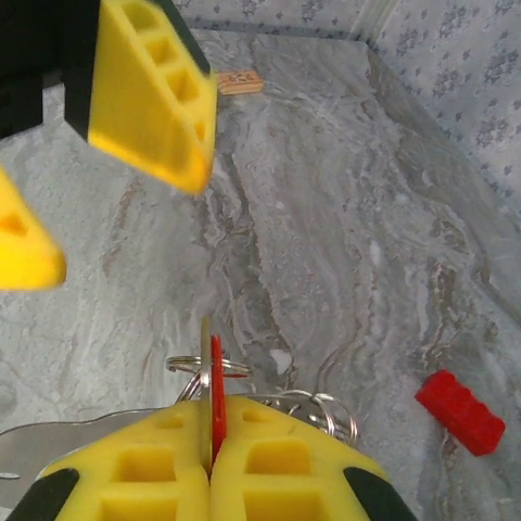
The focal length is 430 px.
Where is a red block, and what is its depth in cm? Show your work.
Position in the image: (446, 398)
Opposite edges: (447, 428), (476, 398)
Span in pixels = sqrt((476 - 447)**2 + (428 - 398)**2) = 42 px
True span ~ 3.4 cm
Distance = focal length * true span / span in pixels = 430 * 3.4 / 42 = 34.8 cm
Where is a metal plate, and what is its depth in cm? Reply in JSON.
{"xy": [22, 450], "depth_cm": 27.2}
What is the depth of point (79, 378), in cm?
30.8
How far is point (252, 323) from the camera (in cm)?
36.8
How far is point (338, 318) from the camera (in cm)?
39.3
